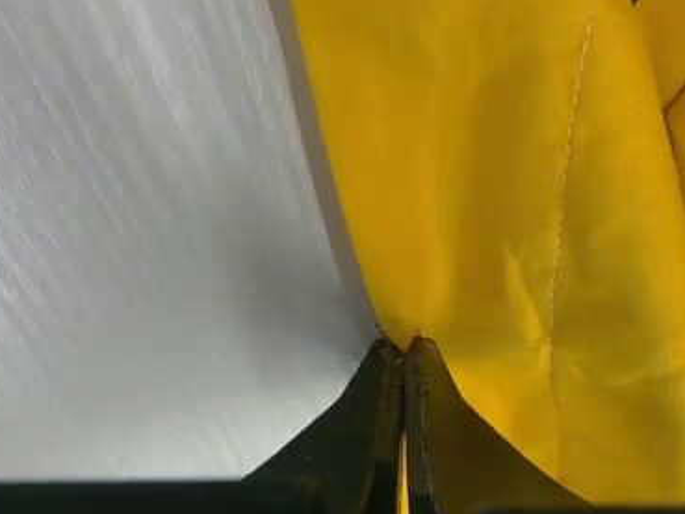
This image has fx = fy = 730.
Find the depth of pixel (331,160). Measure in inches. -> 4.7
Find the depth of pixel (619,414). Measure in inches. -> 6.0
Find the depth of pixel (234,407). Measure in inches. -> 5.6
